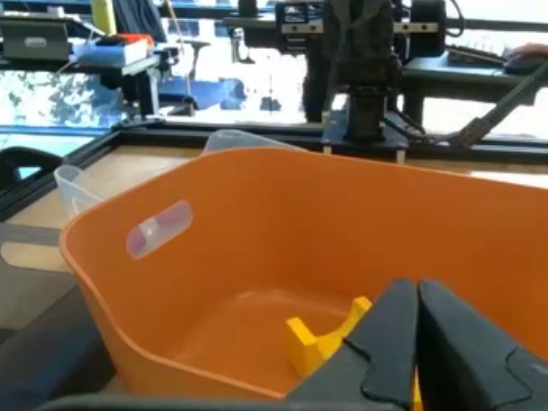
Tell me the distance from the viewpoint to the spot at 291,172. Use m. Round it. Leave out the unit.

0.39

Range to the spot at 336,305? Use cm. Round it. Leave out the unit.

39

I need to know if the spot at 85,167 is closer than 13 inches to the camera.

no

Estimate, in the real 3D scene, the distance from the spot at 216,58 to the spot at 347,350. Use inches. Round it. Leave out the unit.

139

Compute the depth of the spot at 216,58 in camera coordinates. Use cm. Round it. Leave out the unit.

344

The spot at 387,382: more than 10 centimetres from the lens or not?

no

